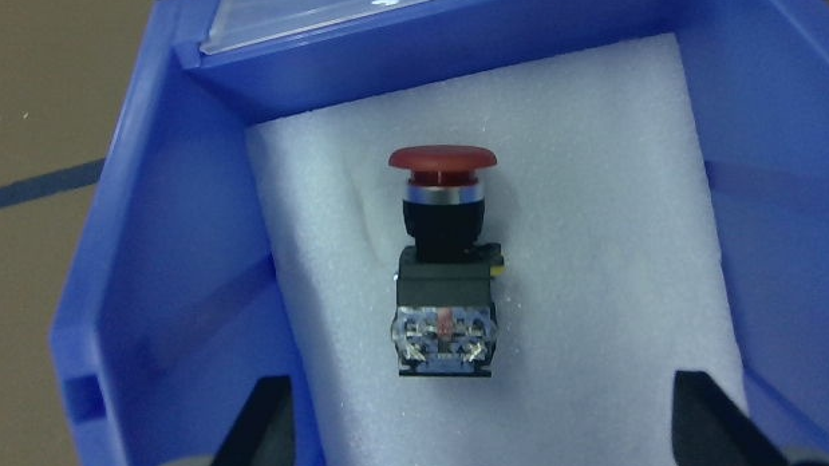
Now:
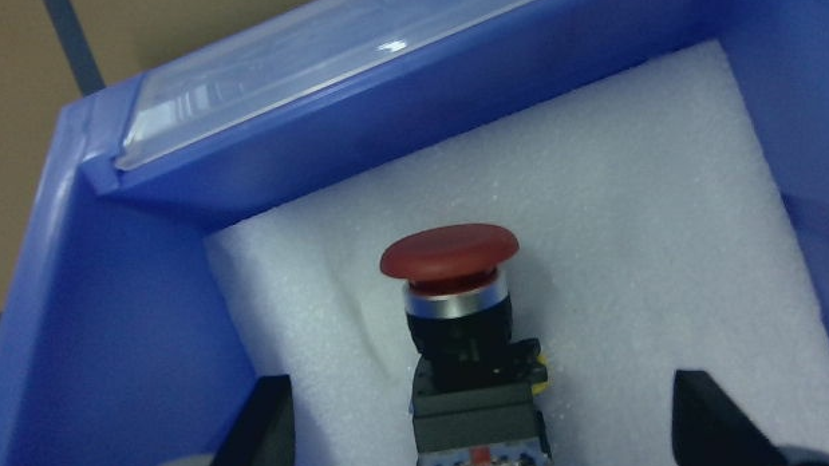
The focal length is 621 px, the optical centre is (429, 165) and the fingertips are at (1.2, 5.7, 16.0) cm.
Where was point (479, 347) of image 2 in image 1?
[455, 232]
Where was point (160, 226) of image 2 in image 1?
[218, 108]
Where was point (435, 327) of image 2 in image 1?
[424, 211]
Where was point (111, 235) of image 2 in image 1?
[188, 101]
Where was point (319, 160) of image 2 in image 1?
[351, 76]
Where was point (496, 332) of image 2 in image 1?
[470, 224]
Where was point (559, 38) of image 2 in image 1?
[551, 10]
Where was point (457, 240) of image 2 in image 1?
[450, 149]
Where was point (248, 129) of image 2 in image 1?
[304, 38]
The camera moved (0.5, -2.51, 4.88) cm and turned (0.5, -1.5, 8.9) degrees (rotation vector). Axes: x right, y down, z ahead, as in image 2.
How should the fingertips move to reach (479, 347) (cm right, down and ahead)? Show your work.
In image 1: (455, 232)
Lens distortion: small
With the camera's turn undone = (455, 232) rotated by (-0.5, 1.5, -8.9) degrees = (482, 231)
Shift in y = 231 - 347 = -116 px
Pixels from centre = 231 - 165 = 66 px
Depth = (focal length × move down - pixels from centre × move ahead) / shift = (621 × (-2.51) - 66 × 4.88) / (-116) = (-1558.71 - 322.08) / (-116) = -1880.79 / (-116) = 16.2 cm
Right of the camera = (x - centre x) × depth / focal length = (479 - 429) × 16.2 / 621 = 1.3 cm
Down from the camera = (y - centre y) × depth / focal length = (347 - 165) × 16.2 / 621 = 4.7 cm
Offset = (right, down, depth) - fingertips = (1.3, 4.7, 16.2) - (1.2, 5.7, 16.0) = (0.1, -1.0, 0.2) cm
Between the fingers? yes
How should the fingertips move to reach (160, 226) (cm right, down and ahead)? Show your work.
In image 1: (218, 108)
Lens distortion: small
With the camera's turn undone = (218, 108) rotated by (-0.5, 1.5, -8.9) degrees = (230, 146)
Shift in y = 146 - 226 = -80 px
Pixels from centre = 146 - 165 = -19 px
Depth = (focal length × move down - pixels from centre × move ahead) / shift = (621 × (-2.51) - (-19) × 4.88) / (-80) = (-1558.71 - (-92.72)) / (-80) = -1465.99 / (-80) = 18.3 cm
Right of the camera = (x - centre x) × depth / focal length = (160 - 429) × 18.3 / 621 = -7.9 cm
Down from the camera = (y - centre y) × depth / focal length = (226 - 165) × 18.3 / 621 = 1.8 cm
Offset = (right, down, depth) - fingertips = (-7.9, 1.8, 18.3) - (1.2, 5.7, 16.0) = (-9.1, -3.9, 2.3) cm
Between the fingers? no
